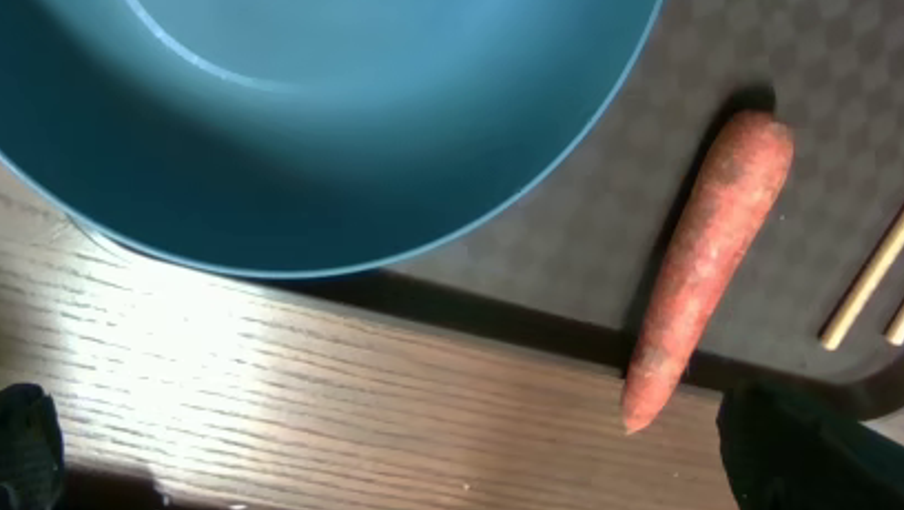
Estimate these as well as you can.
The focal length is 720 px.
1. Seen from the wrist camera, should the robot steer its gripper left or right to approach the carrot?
right
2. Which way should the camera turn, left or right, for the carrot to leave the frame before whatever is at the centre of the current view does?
left
